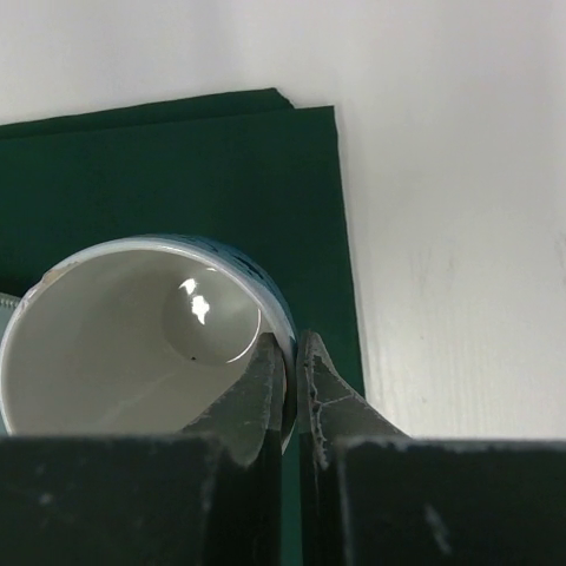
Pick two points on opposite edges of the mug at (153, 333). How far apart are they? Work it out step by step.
True span ≈ 7.8 cm
Opposite edges: (4, 337), (295, 331)
Span in pixels = √((295 - 4)² + (337 - 331)²) = 291 px
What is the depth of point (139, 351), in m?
0.187
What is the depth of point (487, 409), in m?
0.314
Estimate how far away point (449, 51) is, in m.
0.298
